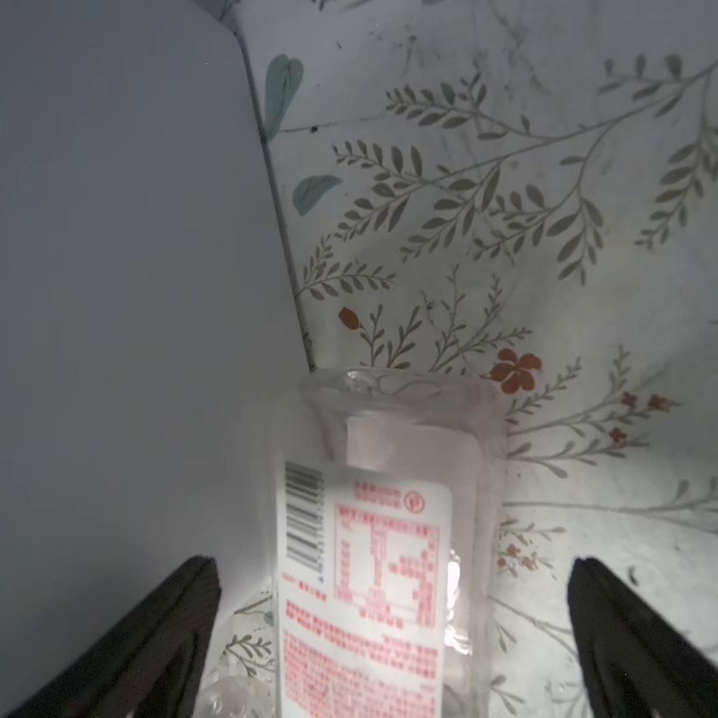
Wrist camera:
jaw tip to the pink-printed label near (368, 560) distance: 1.0 cm
